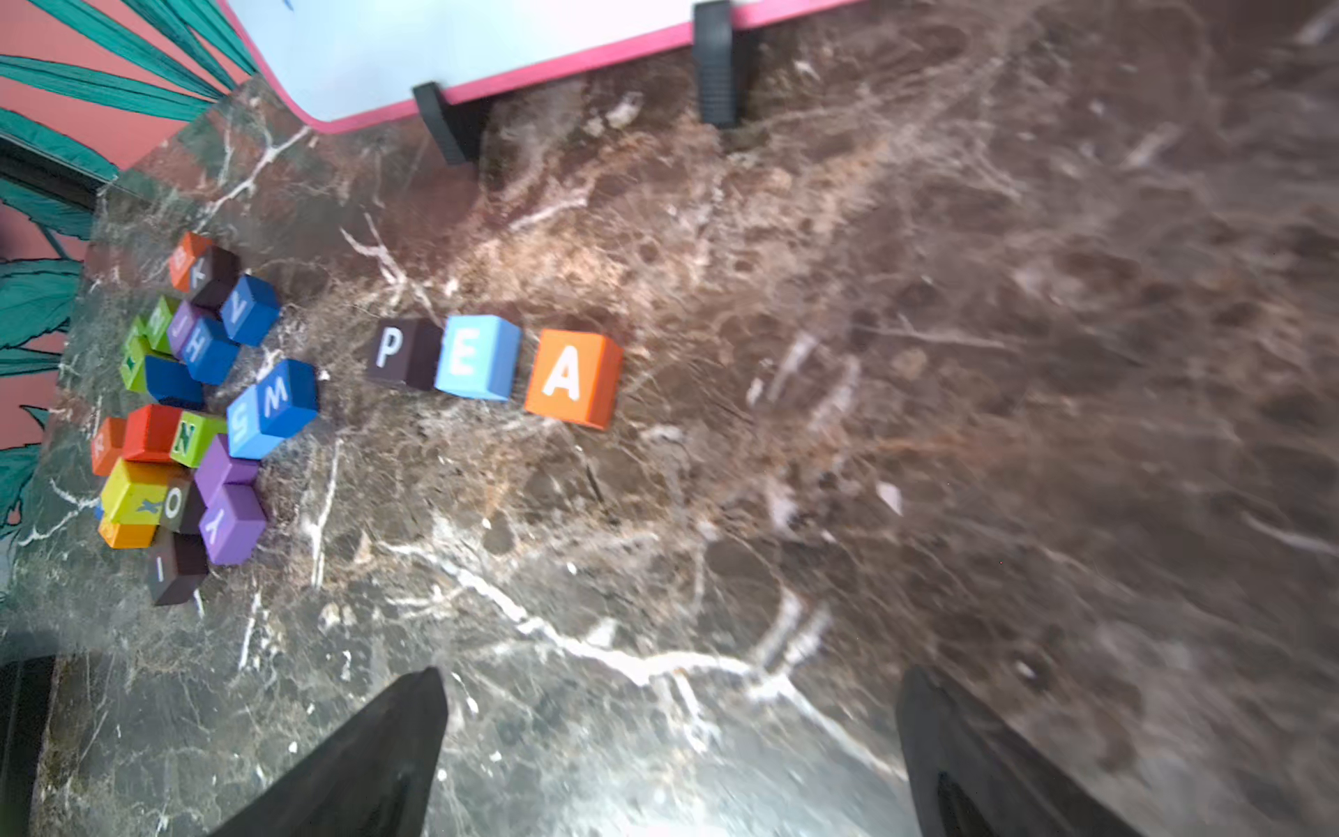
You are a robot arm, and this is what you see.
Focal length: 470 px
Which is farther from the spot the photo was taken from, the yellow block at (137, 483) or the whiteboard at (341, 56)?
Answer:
The yellow block lies farther out.
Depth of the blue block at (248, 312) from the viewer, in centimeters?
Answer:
28.6 centimeters, roughly.
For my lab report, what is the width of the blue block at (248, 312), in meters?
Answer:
roughly 0.031 meters
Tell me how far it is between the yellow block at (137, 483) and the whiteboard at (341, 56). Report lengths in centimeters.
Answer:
About 27.0 centimeters apart.
